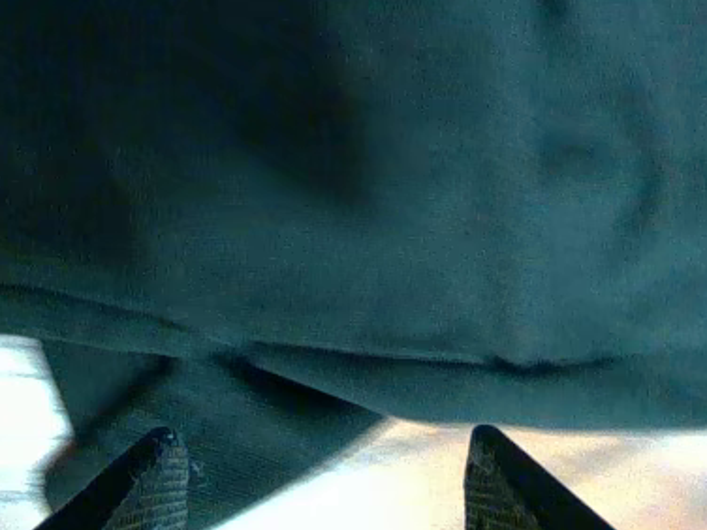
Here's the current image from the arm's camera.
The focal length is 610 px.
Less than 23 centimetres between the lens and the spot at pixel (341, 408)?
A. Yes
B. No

A

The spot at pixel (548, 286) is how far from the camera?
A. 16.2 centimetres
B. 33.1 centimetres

A

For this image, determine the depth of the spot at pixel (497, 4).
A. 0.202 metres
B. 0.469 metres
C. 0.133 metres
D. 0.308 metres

C

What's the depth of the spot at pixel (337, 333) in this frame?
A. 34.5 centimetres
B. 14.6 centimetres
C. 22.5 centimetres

B

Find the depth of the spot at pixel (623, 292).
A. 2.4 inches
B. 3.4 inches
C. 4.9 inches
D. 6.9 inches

D

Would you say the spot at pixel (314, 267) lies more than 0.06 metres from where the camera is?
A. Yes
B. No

A

